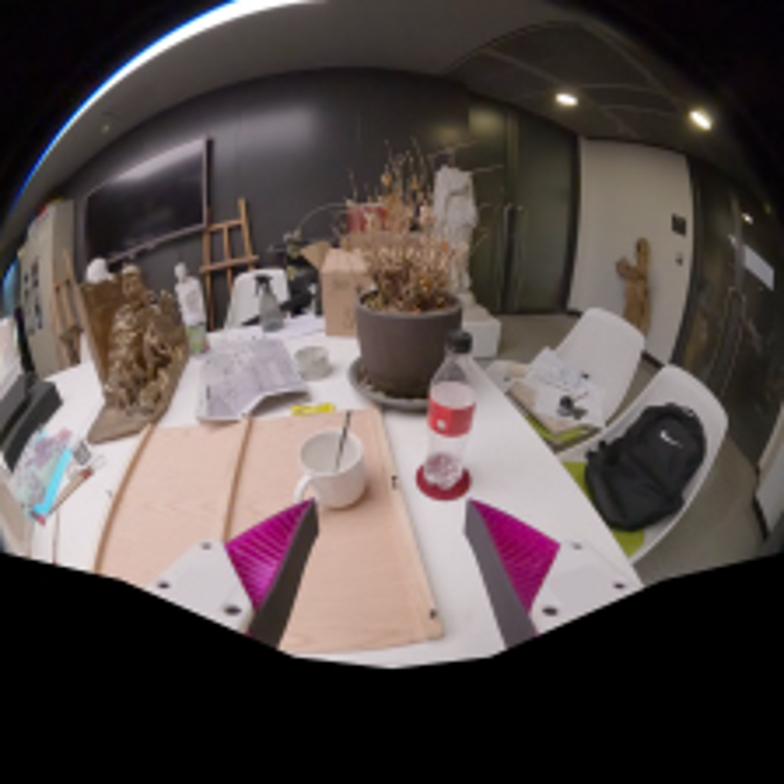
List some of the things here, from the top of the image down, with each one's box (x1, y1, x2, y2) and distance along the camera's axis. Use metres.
potted dried plant: [343, 154, 469, 399], 0.583 m
wooden easel: [200, 200, 259, 329], 2.079 m
cardboard box: [322, 248, 371, 336], 0.855 m
plastic bottle: [175, 262, 206, 354], 1.801 m
white chair: [224, 270, 290, 329], 1.692 m
plastic bottle: [256, 276, 284, 332], 0.994 m
white chair: [556, 308, 644, 420], 1.078 m
plastic bottle: [424, 329, 476, 490], 0.363 m
newspaper: [196, 340, 308, 420], 0.722 m
wooden board: [94, 410, 444, 654], 0.324 m
white mug: [294, 430, 364, 508], 0.378 m
red coaster: [416, 466, 472, 500], 0.467 m

